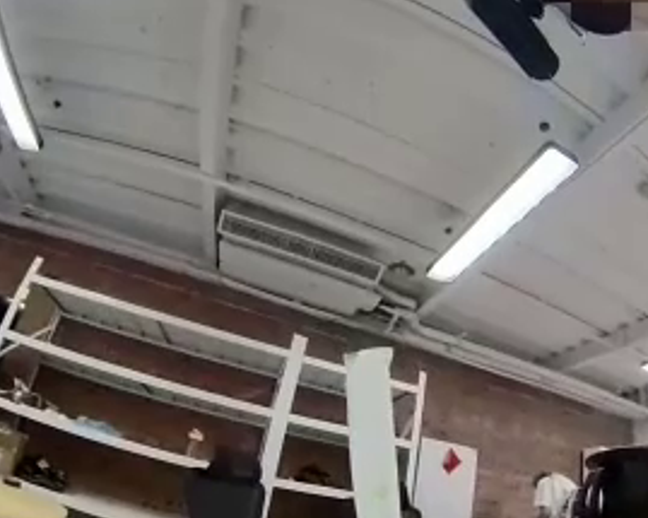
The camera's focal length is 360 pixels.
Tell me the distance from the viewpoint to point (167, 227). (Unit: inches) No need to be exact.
109
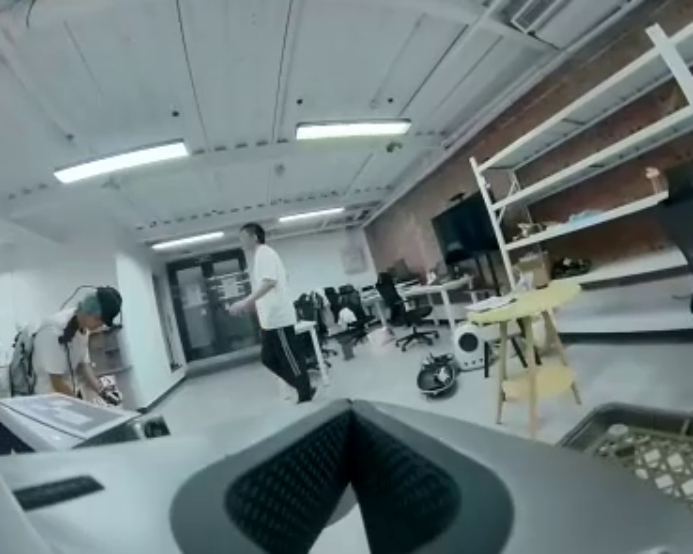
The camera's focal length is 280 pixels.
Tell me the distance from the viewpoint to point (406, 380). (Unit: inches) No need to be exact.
94
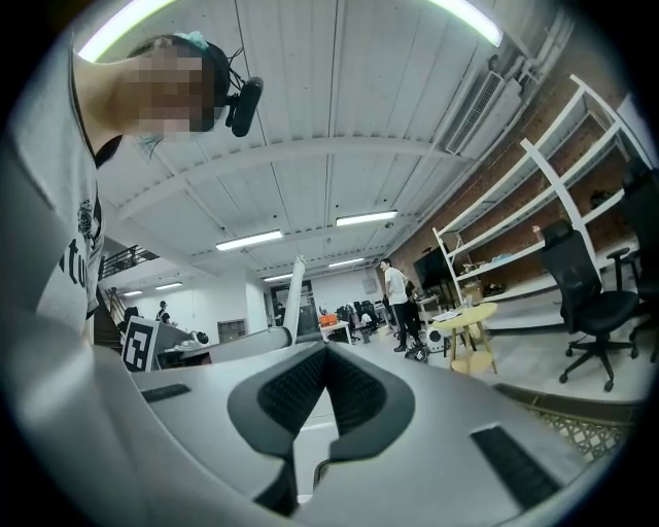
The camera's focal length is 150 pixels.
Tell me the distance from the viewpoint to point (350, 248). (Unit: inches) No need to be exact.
162
